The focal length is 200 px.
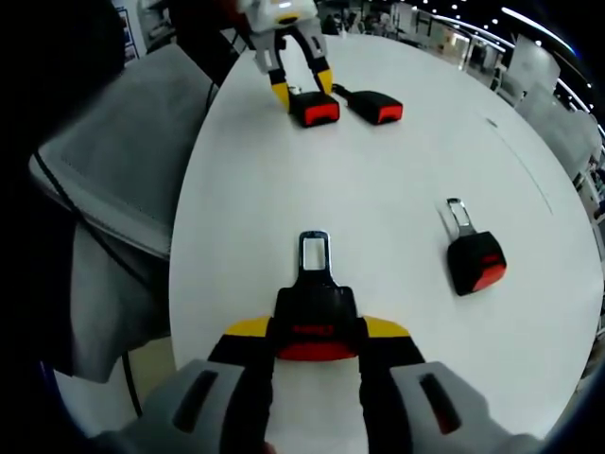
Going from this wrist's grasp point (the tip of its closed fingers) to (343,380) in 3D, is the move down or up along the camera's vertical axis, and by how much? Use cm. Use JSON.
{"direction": "down", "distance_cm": 4.0}

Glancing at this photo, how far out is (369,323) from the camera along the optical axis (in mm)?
96

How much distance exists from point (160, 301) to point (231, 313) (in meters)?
0.120

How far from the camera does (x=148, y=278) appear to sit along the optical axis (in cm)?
15.4

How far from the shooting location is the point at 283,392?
0.344ft

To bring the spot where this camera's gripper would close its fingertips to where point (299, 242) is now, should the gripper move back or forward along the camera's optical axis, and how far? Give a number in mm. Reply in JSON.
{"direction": "forward", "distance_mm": 32}

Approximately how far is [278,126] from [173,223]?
178 mm

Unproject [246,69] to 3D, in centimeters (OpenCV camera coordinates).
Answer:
(-18.7, -48.0, 42.5)

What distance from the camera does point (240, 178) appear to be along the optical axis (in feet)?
0.639

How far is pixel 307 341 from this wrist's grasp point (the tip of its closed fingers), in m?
0.026

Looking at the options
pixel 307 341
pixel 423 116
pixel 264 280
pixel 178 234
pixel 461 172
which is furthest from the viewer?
pixel 423 116

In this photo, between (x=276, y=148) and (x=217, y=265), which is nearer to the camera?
(x=217, y=265)

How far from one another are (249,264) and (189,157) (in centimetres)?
22.5

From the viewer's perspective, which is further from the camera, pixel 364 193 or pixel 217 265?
pixel 364 193

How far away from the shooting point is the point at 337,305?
11.2cm

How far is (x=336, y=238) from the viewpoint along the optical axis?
157 millimetres

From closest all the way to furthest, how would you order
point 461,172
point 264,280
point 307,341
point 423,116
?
point 307,341
point 264,280
point 461,172
point 423,116

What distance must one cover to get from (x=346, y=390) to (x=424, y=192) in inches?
7.38

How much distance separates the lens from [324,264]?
141 mm

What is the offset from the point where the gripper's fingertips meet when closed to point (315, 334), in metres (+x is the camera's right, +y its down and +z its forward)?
(-0.001, -0.005, -0.025)

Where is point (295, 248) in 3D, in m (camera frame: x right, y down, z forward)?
(-0.011, 0.013, 0.155)

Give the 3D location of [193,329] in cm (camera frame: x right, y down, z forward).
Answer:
(-9.3, 7.8, 12.6)

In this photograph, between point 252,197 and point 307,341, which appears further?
point 252,197

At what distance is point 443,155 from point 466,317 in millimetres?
194

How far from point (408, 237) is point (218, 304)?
0.163 metres

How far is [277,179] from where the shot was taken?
190 mm

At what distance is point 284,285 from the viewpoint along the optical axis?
0.142 metres
